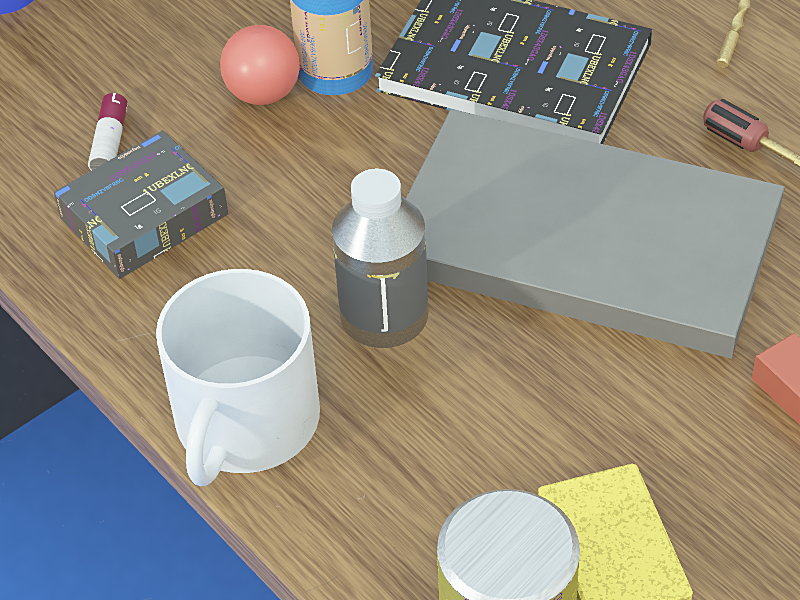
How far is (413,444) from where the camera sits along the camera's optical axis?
1128 millimetres

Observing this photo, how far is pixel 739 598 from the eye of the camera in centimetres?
104.9

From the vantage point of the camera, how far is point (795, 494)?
109.4cm

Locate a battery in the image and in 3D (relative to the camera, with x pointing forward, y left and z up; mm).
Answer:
(108, 129), at (1291, 205, 120)

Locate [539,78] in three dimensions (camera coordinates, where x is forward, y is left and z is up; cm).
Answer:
(131.2, -10.0, 15.8)

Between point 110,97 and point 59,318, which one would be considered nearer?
point 59,318

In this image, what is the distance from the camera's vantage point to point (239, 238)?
1244mm

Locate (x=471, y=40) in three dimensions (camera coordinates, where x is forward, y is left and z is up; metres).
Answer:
(1.340, -0.052, 0.190)

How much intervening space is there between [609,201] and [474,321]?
12.6 cm

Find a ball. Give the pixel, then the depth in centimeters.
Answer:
[259, 64], 128.5 centimeters

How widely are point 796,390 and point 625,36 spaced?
34.3 centimetres

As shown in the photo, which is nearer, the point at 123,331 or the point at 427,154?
the point at 123,331

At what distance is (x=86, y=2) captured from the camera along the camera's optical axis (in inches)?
55.42

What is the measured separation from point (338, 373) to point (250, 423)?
0.101m

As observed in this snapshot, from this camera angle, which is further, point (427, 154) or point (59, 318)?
point (427, 154)

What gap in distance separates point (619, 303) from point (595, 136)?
0.537 feet

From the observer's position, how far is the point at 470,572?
36.97 inches

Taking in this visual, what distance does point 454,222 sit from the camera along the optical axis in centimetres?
121.5

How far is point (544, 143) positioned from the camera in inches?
49.58
